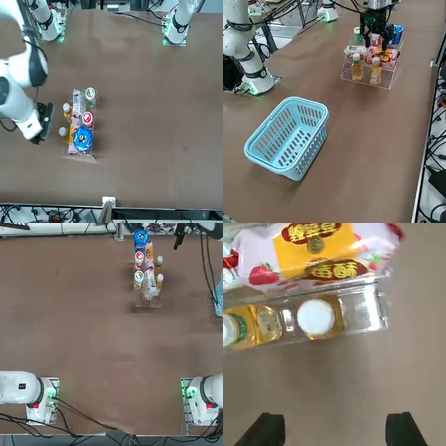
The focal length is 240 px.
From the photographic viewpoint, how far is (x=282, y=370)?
1.430ft

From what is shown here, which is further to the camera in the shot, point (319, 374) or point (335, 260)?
point (319, 374)

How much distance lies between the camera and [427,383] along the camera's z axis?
1.379 feet

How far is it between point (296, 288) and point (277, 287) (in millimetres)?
42

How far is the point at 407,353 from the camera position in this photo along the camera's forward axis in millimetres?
419

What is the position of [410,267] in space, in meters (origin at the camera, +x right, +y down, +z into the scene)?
(0.132, -0.116, 0.408)

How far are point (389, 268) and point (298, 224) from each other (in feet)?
0.68

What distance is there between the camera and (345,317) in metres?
0.42

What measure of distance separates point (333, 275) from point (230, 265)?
11.1 cm

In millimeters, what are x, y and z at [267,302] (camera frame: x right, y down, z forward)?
(-116, -56, 425)

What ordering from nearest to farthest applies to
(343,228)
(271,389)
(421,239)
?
(343,228)
(421,239)
(271,389)

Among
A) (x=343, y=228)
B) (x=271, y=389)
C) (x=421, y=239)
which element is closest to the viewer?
(x=343, y=228)

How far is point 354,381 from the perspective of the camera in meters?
0.43

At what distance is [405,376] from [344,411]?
0.422 feet

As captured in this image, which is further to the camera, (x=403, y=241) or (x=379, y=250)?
(x=403, y=241)

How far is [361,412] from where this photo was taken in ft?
1.42

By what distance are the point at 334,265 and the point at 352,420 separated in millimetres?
290

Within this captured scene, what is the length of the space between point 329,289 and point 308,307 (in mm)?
165

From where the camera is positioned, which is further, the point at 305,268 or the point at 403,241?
the point at 403,241

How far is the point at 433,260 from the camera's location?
40.4cm

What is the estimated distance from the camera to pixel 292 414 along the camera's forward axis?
44.1 centimetres

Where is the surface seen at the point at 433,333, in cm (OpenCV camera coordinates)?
(17.7, -0.2, 41.3)

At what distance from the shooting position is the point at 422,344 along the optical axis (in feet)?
1.36
